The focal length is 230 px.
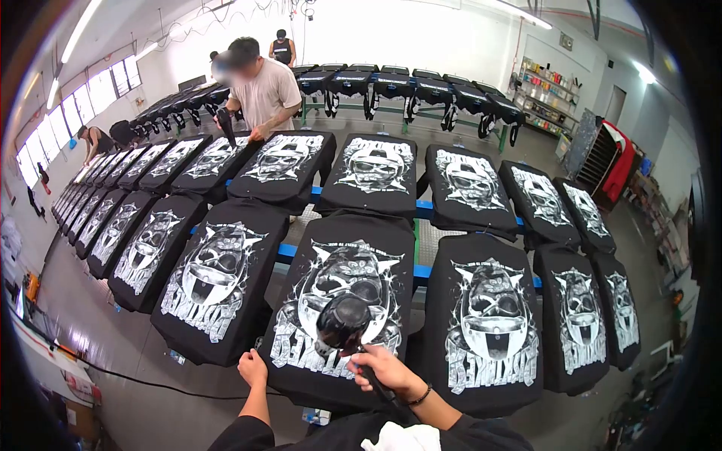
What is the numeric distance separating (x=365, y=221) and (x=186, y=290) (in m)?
0.744

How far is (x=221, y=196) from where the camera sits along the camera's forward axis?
1.029 m

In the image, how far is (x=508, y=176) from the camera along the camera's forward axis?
1.170 meters

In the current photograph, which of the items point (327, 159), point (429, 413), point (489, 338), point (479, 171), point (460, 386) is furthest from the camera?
point (327, 159)

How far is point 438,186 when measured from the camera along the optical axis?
1.043 meters

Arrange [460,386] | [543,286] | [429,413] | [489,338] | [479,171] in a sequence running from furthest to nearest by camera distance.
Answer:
[479,171] > [543,286] > [489,338] > [460,386] > [429,413]

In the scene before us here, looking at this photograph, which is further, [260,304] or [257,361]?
[260,304]

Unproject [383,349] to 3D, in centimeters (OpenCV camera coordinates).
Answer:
(5.1, 21.5, 36.0)

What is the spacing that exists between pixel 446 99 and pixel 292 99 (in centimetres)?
195.0

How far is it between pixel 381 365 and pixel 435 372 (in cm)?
35.1

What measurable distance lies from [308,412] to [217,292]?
49.2cm

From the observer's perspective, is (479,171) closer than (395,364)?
No

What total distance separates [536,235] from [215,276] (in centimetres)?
136.2

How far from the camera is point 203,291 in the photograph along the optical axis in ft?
2.235

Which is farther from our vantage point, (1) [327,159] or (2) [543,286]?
(1) [327,159]

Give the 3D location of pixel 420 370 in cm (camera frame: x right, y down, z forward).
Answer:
(19.6, 43.0, 57.0)

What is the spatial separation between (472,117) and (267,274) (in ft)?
9.569

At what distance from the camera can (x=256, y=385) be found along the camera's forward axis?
1.447 feet

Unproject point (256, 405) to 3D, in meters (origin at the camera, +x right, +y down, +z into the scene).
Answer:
(-0.225, 0.413, 0.377)

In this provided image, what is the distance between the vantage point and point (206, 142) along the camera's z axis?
143.3 centimetres

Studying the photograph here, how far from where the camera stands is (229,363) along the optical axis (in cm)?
53.9

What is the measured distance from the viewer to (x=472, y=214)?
0.919 m

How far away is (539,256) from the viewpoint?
793 mm
